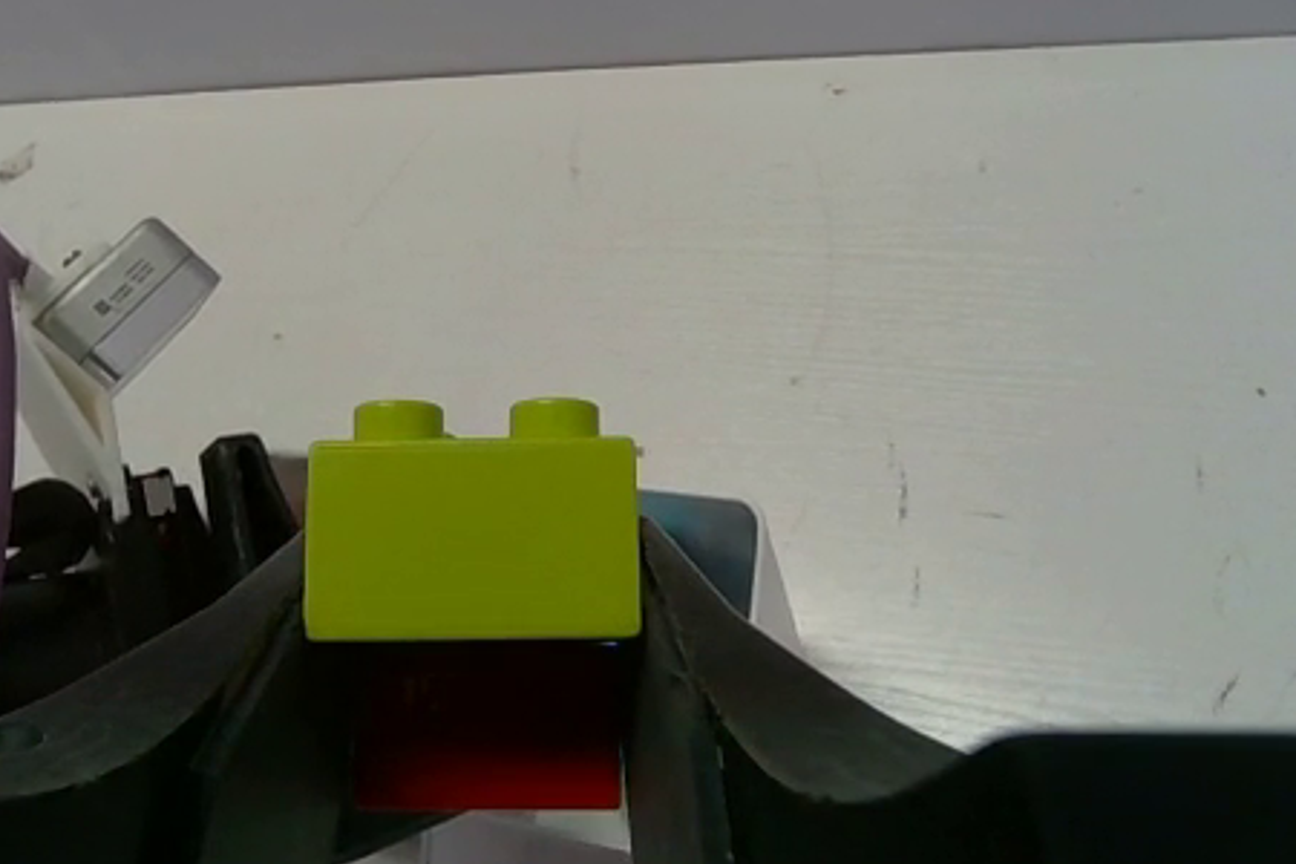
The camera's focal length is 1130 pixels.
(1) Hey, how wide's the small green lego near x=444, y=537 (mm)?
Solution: Around 19 mm
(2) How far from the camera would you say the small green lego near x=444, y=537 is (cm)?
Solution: Around 10.7 cm
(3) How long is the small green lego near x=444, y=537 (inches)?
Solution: Around 1.3 in
